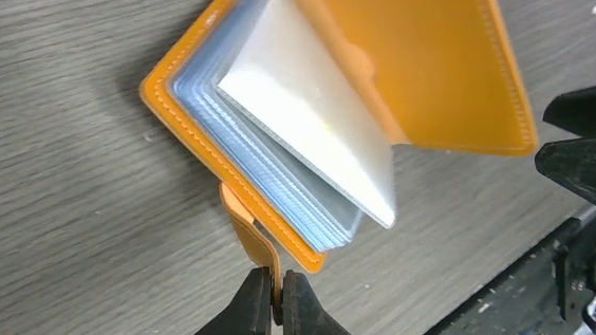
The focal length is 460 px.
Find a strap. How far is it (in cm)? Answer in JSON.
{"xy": [258, 246], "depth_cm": 16.0}
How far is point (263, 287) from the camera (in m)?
0.128
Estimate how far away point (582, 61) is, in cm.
33.1
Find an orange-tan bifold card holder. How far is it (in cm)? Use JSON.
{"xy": [333, 63], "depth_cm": 18.2}
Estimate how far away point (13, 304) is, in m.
0.157
